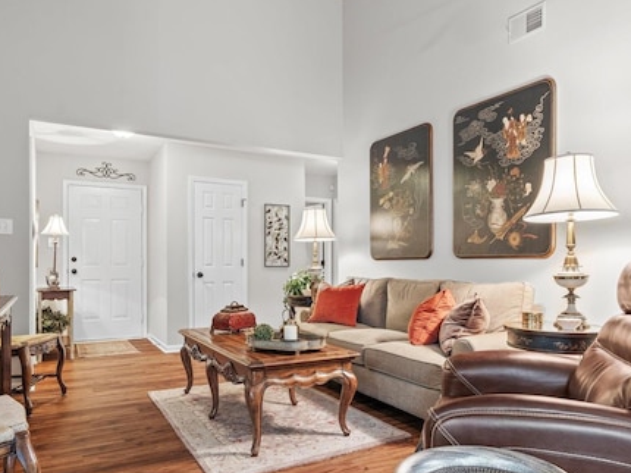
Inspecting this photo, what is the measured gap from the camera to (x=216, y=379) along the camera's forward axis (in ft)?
9.94

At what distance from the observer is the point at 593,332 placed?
2.38 meters

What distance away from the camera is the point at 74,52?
4195 mm

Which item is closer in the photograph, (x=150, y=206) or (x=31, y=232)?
(x=31, y=232)

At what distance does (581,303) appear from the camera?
10.1 ft

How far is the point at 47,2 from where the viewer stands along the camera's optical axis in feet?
13.5

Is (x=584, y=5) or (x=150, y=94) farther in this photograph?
(x=150, y=94)

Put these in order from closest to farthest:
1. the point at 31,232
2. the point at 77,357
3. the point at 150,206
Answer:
the point at 31,232
the point at 77,357
the point at 150,206

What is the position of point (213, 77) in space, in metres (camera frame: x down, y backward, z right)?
(-1.54, -4.79, -0.99)

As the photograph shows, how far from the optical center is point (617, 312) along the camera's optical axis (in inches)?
114

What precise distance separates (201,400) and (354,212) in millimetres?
2636

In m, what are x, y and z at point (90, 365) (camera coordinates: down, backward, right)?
(1.24, -4.64, -2.18)

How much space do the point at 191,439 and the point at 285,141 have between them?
10.9 feet

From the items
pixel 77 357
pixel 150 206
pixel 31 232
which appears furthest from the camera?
pixel 150 206

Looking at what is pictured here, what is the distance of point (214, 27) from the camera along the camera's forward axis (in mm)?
4830

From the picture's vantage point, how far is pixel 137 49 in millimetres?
4430

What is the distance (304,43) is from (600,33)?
3.07m

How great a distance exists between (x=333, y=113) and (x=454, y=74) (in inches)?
66.6

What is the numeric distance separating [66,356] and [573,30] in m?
5.31

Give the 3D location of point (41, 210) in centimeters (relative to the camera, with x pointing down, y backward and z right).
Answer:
(-31, -593, -334)

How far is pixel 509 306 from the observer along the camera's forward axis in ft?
10.6

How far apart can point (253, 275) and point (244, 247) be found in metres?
0.37

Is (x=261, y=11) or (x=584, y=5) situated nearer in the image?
(x=584, y=5)
